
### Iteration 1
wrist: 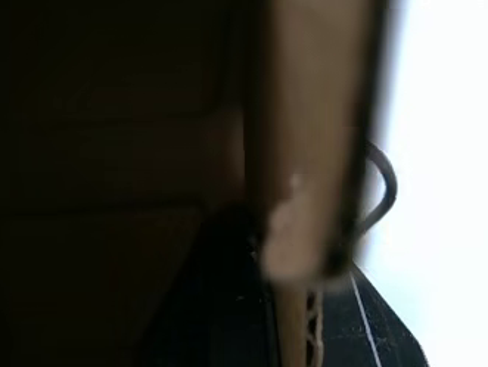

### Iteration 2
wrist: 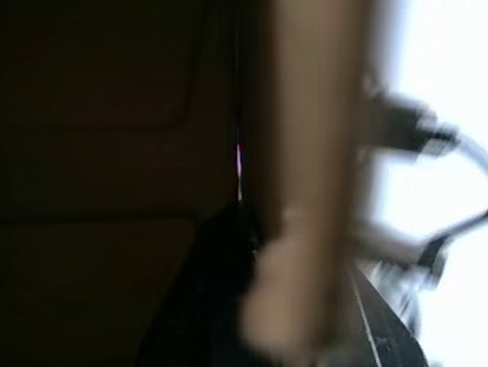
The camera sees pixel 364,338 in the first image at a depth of 6.8 cm.
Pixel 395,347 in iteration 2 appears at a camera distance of 6.9 cm.
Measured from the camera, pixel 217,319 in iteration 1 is 6.8 cm away.
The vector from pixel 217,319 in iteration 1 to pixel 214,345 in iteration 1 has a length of 0.3 cm.
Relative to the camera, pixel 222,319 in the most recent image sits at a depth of 7.1 cm.
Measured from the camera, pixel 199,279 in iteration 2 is 7.5 cm away.
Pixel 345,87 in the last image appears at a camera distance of 5.8 cm.
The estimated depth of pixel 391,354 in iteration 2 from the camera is 6.8 cm.
